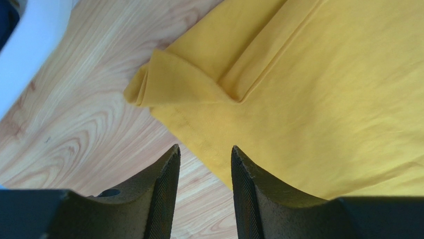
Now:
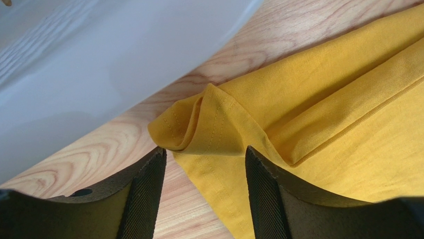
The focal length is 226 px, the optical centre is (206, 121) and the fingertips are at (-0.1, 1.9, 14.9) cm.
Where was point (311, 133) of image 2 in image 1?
[248, 70]
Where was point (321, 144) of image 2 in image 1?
[258, 77]
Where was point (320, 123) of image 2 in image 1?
[253, 60]
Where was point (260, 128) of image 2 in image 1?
[206, 76]
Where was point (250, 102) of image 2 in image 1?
[194, 56]
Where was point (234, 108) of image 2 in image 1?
[180, 64]
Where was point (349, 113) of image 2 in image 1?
[271, 46]
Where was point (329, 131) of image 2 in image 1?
[260, 65]
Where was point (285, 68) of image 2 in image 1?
[213, 19]
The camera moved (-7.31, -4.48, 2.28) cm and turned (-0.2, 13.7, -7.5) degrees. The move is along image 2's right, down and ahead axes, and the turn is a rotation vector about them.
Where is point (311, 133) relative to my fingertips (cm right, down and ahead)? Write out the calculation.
Match in image 1: (248, 70)
Lens distortion: small
With the camera's turn undone = (248, 70) rotated by (0.2, -13.7, 7.5) degrees = (200, 72)
Shift in x = 200 − 311 = -111 px
Pixels from centre = 200 − 206 = -6 px
Depth = (focal length × move right − pixels from centre × move ahead) / shift = (226 × (-7.31) − (-6) × 2.28) / (-111) = (-1652.06 − (-13.68)) / (-111) = -1638.38 / (-111) = 14.8 cm
Right of the camera = (x − centre x) × depth / focal length = (311 − 206) × 14.8 / 226 = 6.9 cm
Down from the camera = (y − centre y) × depth / focal length = (133 − 121) × 14.8 / 226 = 0.8 cm
Offset = (right, down, depth) − fingertips = (6.9, 0.8, 14.8) − (-0.1, 1.9, 14.9) = (7.0, -1.1, -0.1) cm
Would closing now pinch that exact spot? no
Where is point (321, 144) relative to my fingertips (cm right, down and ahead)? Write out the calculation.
Match in image 1: (258, 77)
Lens distortion: small
With the camera's turn undone = (258, 77) rotated by (0.2, -13.7, 7.5) degrees = (208, 81)
Shift in x = 208 − 321 = -113 px
Pixels from centre = 208 − 206 = 2 px
Depth = (focal length × move right − pixels from centre × move ahead) / shift = (226 × (-7.31) − 2 × 2.28) / (-113) = (-1652.06 − 4.56) / (-113) = -1656.62 / (-113) = 14.7 cm
Right of the camera = (x − centre x) × depth / focal length = (321 − 206) × 14.7 / 226 = 7.5 cm
Down from the camera = (y − centre y) × depth / focal length = (144 − 121) × 14.7 / 226 = 1.5 cm
Offset = (right, down, depth) − fingertips = (7.5, 1.5, 14.7) − (-0.1, 1.9, 14.9) = (7.6, -0.4, -0.2) cm
Would closing now pinch that exact spot? no
